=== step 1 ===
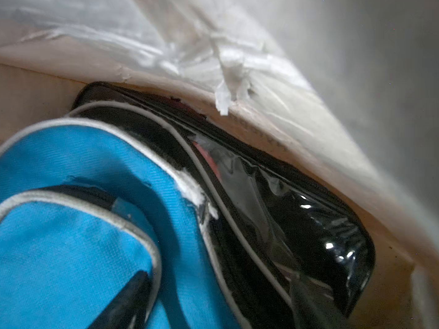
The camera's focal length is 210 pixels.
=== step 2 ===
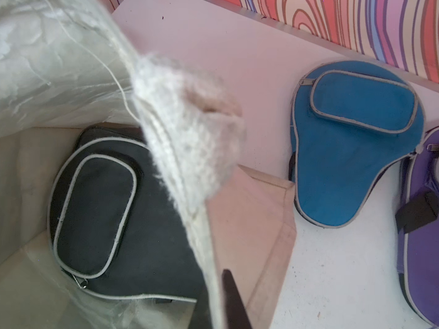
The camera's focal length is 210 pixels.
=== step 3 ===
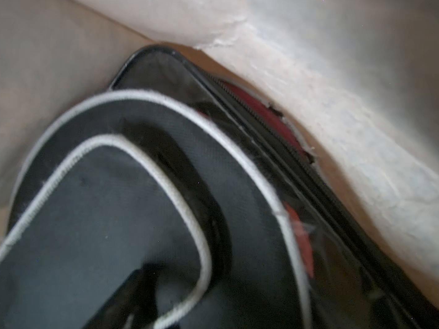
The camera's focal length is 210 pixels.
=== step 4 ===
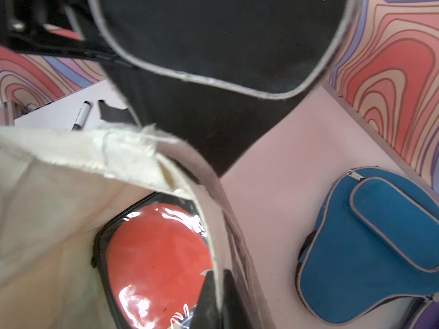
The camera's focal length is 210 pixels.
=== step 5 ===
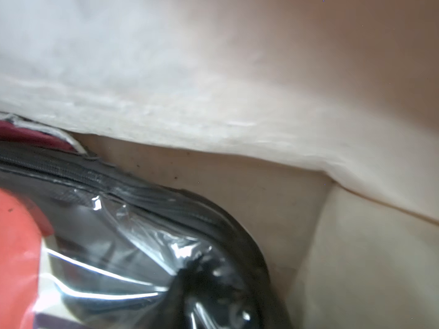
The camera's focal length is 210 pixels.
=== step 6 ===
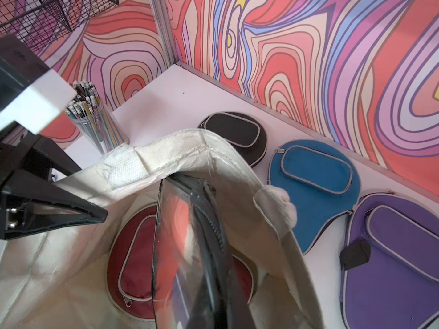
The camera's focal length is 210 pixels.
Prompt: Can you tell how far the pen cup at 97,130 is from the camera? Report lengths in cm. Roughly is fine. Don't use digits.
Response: Fifty centimetres

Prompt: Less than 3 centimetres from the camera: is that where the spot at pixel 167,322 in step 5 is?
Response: No

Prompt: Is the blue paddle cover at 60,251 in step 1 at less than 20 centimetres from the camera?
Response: Yes

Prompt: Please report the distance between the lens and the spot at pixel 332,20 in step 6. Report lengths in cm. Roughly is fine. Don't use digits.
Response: Forty-two centimetres

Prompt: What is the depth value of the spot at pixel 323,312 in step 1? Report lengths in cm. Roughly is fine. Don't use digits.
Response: Seven centimetres

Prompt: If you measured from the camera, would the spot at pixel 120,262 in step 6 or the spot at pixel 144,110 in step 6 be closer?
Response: The spot at pixel 120,262 in step 6

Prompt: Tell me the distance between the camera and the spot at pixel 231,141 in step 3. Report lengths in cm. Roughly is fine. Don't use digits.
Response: Eight centimetres

